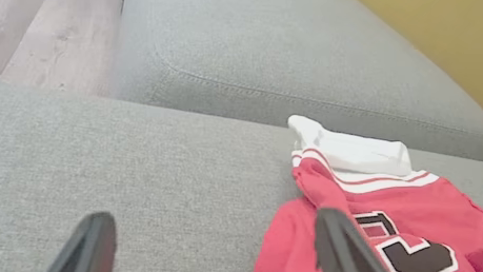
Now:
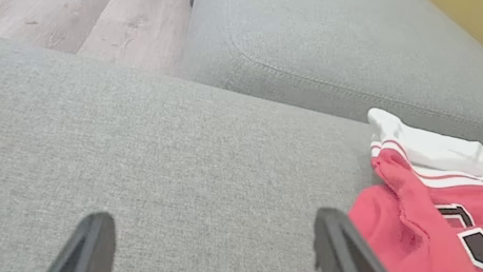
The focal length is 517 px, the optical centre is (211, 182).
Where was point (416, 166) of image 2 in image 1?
[339, 172]
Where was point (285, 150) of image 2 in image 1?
[205, 167]
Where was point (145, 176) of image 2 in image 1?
[49, 211]
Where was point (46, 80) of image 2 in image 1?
out of view
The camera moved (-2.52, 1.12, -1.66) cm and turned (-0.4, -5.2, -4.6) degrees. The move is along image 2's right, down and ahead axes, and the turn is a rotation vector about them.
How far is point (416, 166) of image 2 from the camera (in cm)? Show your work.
In image 1: (339, 172)
Lens distortion: small
Corrected for the turn = (339, 172) rotated by (0.4, 5.2, 4.6) degrees = (391, 181)
Parallax in x = 391 − 416 = -25 px
Pixels from centre = 391 − 211 = 180 px
Depth = (focal length × move right − pixels from centre × move ahead) / parallax = (517 × (-2.52) − 180 × (-1.66)) / (-25) = (-1302.84 − (-298.8)) / (-25) = -1004.04 / (-25) = 40.2 cm
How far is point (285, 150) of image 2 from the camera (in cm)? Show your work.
In image 1: (205, 167)
Lens distortion: small
Corrected for the turn = (205, 167) rotated by (0.4, 5.2, 4.6) degrees = (253, 165)
Parallax in x = 253 − 285 = -32 px
Pixels from centre = 253 − 211 = 42 px
Depth = (focal length × move right − pixels from centre × move ahead) / parallax = (517 × (-2.52) − 42 × (-1.66)) / (-32) = (-1302.84 − (-69.72)) / (-32) = -1233.12 / (-32) = 38.5 cm
